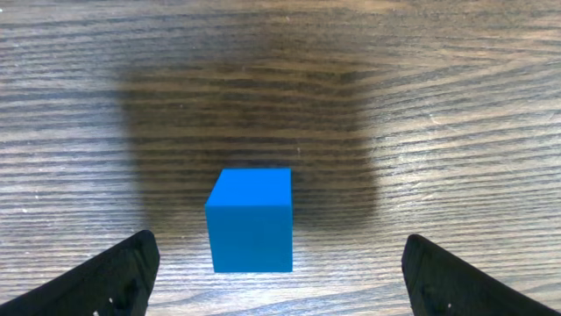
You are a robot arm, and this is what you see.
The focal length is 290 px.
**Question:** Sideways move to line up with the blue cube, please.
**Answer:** 0.008m to the left

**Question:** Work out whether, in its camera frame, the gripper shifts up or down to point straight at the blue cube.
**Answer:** up

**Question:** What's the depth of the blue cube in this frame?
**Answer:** about 0.084m

